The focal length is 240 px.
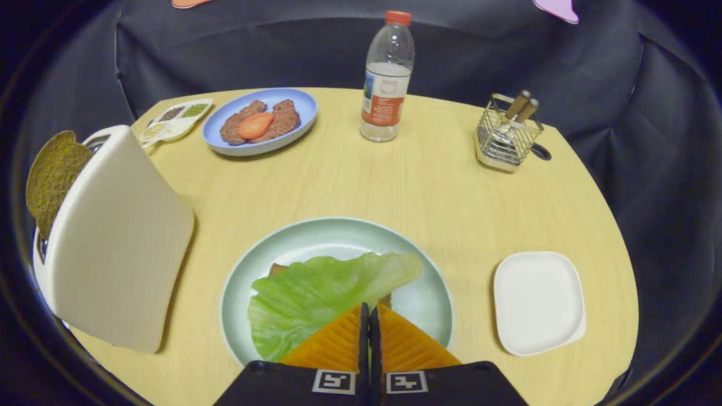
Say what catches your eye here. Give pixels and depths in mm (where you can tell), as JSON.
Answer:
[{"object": "green leaf", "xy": [322, 295]}, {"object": "white tray", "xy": [537, 301], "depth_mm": 201}, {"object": "blue plate", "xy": [261, 122], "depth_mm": 353}, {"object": "round wooden table", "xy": [413, 189], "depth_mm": 314}, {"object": "brown bread slice", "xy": [54, 178]}, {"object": "pale green plate", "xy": [337, 230], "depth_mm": 245}]

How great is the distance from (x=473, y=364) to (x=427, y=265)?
0.493ft

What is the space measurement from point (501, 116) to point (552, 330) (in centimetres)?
33.2

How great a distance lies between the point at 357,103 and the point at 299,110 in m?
0.121

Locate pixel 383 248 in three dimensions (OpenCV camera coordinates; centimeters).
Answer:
(2.2, 5.1, 23.7)

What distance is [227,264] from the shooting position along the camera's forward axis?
22.3 centimetres

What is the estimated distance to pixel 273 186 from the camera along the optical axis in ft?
1.007

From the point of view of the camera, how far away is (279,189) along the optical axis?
30.3 cm

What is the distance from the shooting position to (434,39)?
450 millimetres

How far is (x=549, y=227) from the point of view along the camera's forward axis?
0.902 ft

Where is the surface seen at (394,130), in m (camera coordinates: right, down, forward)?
(0.051, -0.130, 0.364)

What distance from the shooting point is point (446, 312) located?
0.601 feet

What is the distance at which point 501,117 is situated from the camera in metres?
0.281

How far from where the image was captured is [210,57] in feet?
1.512

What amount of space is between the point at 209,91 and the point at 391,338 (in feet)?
2.657

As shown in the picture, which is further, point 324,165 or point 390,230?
point 324,165

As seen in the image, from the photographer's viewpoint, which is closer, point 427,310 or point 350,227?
point 427,310

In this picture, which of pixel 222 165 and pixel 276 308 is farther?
pixel 222 165
